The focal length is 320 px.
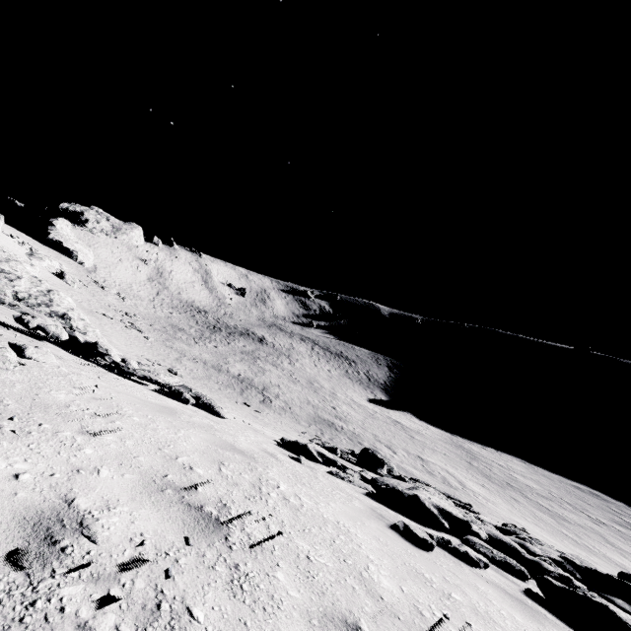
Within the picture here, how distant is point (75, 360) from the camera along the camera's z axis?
6645 mm

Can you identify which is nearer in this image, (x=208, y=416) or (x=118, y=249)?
(x=208, y=416)

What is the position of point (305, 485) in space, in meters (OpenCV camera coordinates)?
(-0.15, 2.50, 4.64)

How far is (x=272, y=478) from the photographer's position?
4.12 meters

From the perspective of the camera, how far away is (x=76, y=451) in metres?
2.85

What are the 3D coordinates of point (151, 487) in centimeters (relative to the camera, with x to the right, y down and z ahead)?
(-146, 153, 280)

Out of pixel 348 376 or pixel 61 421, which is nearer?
pixel 61 421

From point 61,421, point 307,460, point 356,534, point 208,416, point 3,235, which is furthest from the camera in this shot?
point 3,235

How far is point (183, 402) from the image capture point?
766 centimetres

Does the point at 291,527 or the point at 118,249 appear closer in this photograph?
the point at 291,527

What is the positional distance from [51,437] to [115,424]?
0.85 m

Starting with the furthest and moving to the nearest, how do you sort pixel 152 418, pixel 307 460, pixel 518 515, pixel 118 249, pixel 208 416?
pixel 118 249
pixel 518 515
pixel 208 416
pixel 307 460
pixel 152 418

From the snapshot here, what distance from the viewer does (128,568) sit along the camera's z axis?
74.9 inches

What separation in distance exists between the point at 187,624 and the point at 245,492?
1.74 m

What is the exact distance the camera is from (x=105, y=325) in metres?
33.1

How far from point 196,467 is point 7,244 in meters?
53.4

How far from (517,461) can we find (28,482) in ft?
179

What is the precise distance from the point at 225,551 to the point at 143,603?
0.75 m

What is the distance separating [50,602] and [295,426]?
25.9 metres

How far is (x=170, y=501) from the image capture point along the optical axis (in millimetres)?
2717

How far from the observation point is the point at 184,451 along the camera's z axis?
150 inches

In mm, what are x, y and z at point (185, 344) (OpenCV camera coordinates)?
(-18248, 4094, 44406)

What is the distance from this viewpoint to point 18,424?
288 cm
